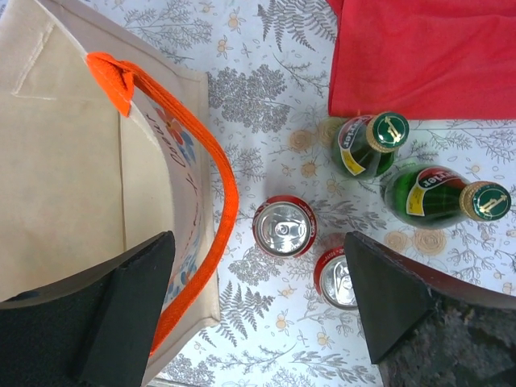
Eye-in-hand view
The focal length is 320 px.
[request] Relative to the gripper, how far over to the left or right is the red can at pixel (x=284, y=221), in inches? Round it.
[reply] 1 inch right
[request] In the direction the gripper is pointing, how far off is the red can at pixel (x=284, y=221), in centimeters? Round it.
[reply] 10 centimeters
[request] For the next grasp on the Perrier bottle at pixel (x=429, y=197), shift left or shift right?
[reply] Right
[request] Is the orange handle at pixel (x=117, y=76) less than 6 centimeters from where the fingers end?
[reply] No
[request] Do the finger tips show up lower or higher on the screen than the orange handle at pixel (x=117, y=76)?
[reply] Lower
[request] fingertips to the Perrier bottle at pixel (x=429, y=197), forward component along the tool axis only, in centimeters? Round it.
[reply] 9 centimeters
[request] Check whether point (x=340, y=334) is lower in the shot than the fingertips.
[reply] Yes
